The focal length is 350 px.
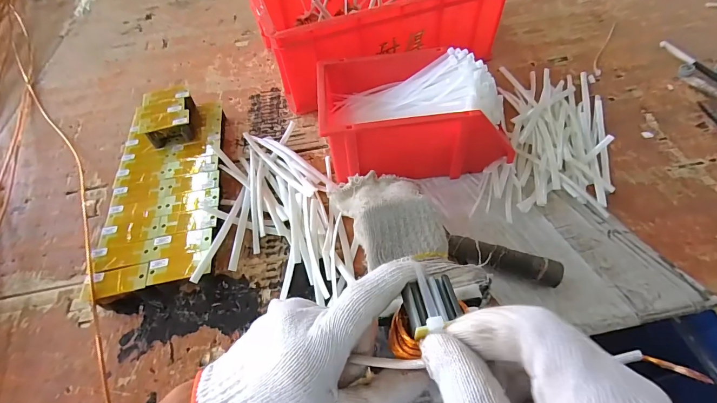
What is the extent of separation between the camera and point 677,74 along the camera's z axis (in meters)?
0.623

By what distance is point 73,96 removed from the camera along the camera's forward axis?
2.208 ft

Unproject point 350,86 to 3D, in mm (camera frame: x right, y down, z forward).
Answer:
(-12, -172, 526)

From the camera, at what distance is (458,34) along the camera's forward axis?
0.616 m

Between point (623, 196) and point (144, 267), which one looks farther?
point (623, 196)

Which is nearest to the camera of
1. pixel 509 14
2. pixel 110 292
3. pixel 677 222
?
pixel 110 292

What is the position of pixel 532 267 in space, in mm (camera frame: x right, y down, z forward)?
(189, 72, 385)

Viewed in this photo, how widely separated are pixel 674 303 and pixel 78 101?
0.960 metres

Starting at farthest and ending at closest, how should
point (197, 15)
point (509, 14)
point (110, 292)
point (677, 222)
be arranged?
1. point (197, 15)
2. point (509, 14)
3. point (677, 222)
4. point (110, 292)

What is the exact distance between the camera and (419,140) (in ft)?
1.455

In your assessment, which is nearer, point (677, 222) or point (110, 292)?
point (110, 292)

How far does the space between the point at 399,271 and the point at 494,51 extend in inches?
24.91

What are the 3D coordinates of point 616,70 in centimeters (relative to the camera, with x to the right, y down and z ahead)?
(47.1, -23.9, 64.4)

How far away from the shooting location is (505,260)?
39.4 centimetres

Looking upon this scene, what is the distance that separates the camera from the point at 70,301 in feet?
1.405

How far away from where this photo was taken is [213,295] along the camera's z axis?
414 millimetres

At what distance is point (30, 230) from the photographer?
49.3 cm

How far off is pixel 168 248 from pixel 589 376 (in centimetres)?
42.7

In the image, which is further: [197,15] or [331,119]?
[197,15]

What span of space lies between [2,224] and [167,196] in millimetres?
245

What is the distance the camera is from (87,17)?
914 mm

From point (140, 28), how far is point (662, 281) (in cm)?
109.0

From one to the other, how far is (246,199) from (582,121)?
51.4cm
